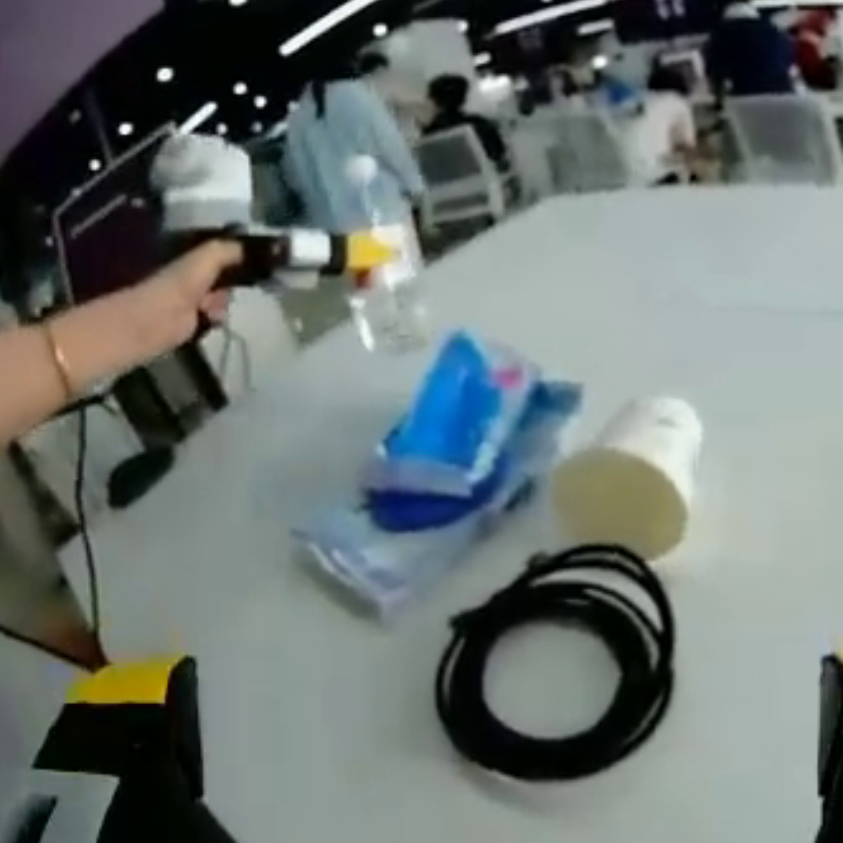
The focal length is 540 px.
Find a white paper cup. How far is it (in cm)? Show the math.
Location: (625, 476)
Opposite edges: (562, 461), (692, 484)
Span in pixels = √((692 − 562)² + (484 − 461)²) = 132 px
True span ≈ 6.3 cm
Depth = focal length × true span ÷ span in pixels = 540 × 6.3 ÷ 132 = 25.8 cm
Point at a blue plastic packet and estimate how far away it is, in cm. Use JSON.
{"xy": [438, 460], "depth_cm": 34.2}
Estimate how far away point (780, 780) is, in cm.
15.5
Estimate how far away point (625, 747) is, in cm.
18.6
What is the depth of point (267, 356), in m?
2.04
